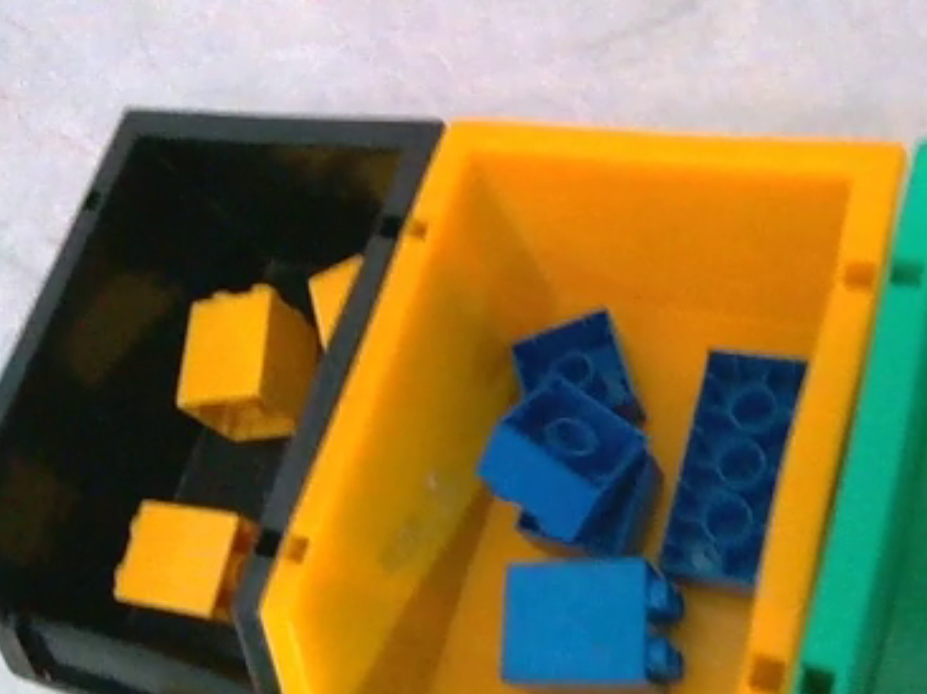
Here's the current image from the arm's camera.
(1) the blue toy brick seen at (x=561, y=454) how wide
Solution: 36 millimetres
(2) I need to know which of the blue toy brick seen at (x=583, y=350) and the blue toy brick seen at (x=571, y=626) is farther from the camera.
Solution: the blue toy brick seen at (x=583, y=350)
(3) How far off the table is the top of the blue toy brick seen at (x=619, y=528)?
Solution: 30 millimetres
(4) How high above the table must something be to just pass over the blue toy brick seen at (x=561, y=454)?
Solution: 48 millimetres
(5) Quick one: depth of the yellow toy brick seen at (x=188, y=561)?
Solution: 303 millimetres
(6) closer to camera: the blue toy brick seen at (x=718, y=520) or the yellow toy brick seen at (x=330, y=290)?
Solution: the blue toy brick
